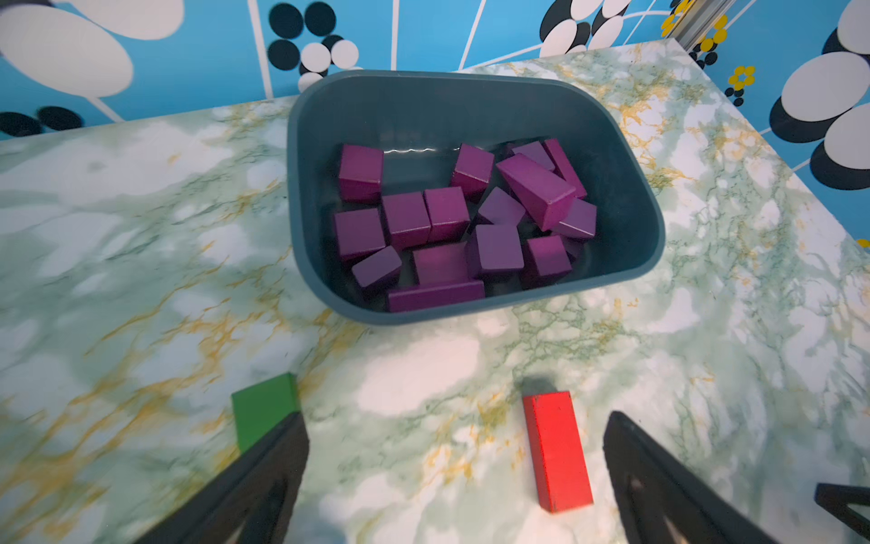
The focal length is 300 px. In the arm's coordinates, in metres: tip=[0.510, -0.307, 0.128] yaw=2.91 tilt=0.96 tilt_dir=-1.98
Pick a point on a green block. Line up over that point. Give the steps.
Green block: at (263, 409)
Going straight down, the gripper lands at: (406, 424)
Gap right in the image ≈ -0.080 m
Gap up in the image ≈ 0.007 m
Image right, in the arm's axes = (cos(yaw), sin(yaw)) = (cos(2.91), sin(2.91)) = (-0.973, 0.230)
Image up, in the arm's axes = (-sin(yaw), cos(yaw)) = (-0.230, -0.973)
Move = gap right · image right + gap up · image up = -0.080 · (-0.973, 0.230) + 0.007 · (-0.230, -0.973) = (0.076, -0.025) m
New position = tip + move = (0.510, -0.307) + (0.076, -0.025) = (0.586, -0.332) m
Length of the move = √(0.076² + (-0.025)²) = 0.080 m
Lined up before the move (within 0.02 m)? 0.080 ≥ 0.02, so no
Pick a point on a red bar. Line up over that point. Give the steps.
Red bar: at (558, 456)
Going straight down, the gripper lands at: (406, 424)
Gap right in the image ≈ 0.094 m
Gap up in the image ≈ -0.017 m
Image right, in the arm's axes = (cos(yaw), sin(yaw)) = (cos(2.91), sin(2.91)) = (-0.973, 0.230)
Image up, in the arm's axes = (-sin(yaw), cos(yaw)) = (-0.230, -0.973)
Move = gap right · image right + gap up · image up = 0.094 · (-0.973, 0.230) + (-0.017) · (-0.230, -0.973) = (-0.088, 0.038) m
New position = tip + move = (0.510, -0.307) + (-0.088, 0.038) = (0.422, -0.269) m
Length of the move = √((-0.088)² + 0.038²) = 0.096 m
Lined up before the move (within 0.02 m)? 0.096 ≥ 0.02, so no
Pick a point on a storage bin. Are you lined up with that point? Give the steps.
Storage bin: at (602, 156)
Going straight down, the gripper lands at: (406, 424)
Gap right in the image ≈ 0.150 m
Gap up in the image ≈ 0.189 m
Image right, in the arm's axes = (cos(yaw), sin(yaw)) = (cos(2.91), sin(2.91)) = (-0.973, 0.230)
Image up, in the arm's axes = (-sin(yaw), cos(yaw)) = (-0.230, -0.973)
Move = gap right · image right + gap up · image up = 0.150 · (-0.973, 0.230) + 0.189 · (-0.230, -0.973) = (-0.189, -0.149) m
New position = tip + move = (0.510, -0.307) + (-0.189, -0.149) = (0.321, -0.456) m
Length of the move = √((-0.189)² + (-0.149)²) = 0.241 m
Lined up (within 0.02 m)? 0.241 ≥ 0.02, so no
